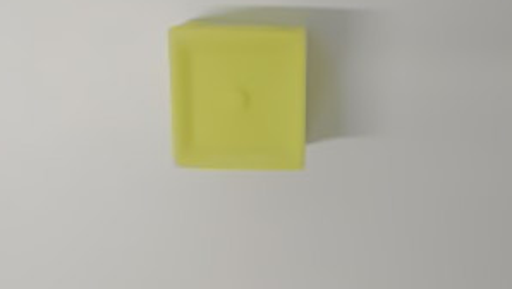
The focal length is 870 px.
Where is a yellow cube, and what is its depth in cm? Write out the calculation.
Pixel: (237, 76)
Opposite edges: (237, 26), (237, 167)
Size in the image = 167 − 26 = 141 px
True size ≈ 5.5 cm
Depth = focal length × true size ÷ size in the image = 870 × 5.5 ÷ 141 = 33.9 cm
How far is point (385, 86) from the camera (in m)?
0.40
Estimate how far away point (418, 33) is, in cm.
39.2
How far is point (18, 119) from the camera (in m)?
0.40
